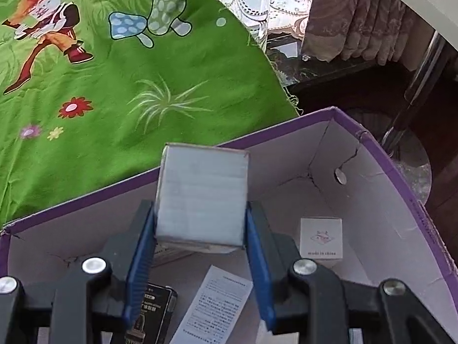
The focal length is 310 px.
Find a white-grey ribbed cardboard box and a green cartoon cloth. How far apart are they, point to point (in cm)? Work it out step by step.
White-grey ribbed cardboard box: pixel (202, 200), depth ≈ 11.4 cm
Green cartoon cloth: pixel (24, 78), depth ≈ 31.6 cm
Difference across the image ≈ 22.7 cm
Depth difference = 31.6 - 11.4 = 20.2 cm
Straight-line distance = √(difference across the image² + depth difference²) = √(22.7² + 20.2²) = 30.4 cm
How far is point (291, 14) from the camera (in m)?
0.924
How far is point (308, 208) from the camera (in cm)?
30.1
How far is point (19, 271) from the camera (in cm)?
19.5
